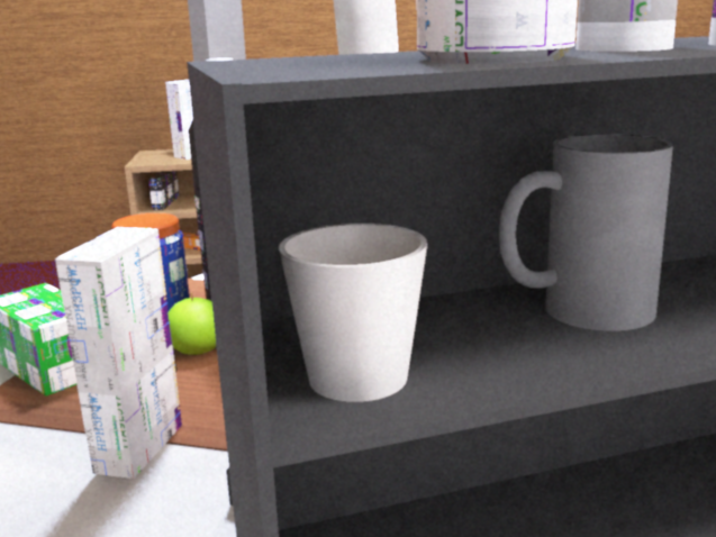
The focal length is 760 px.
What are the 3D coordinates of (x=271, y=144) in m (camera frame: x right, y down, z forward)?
(-0.053, -0.076, 0.466)

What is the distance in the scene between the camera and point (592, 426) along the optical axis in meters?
0.610

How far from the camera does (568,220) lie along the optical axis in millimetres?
457

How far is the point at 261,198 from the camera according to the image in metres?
0.474

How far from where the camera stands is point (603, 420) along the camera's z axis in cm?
61.1

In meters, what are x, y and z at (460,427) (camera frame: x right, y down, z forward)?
(0.050, 0.078, 0.375)

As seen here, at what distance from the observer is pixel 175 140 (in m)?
2.275

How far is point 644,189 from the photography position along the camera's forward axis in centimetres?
43.6

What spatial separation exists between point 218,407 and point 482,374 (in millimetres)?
389

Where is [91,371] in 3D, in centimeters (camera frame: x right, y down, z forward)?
(-21.0, 8.1, 60.2)

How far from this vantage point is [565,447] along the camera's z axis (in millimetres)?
609

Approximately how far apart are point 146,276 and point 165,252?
0.233 meters

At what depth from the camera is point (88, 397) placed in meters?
0.612

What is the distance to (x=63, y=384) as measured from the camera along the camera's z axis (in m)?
0.782

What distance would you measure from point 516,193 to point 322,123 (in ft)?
0.416
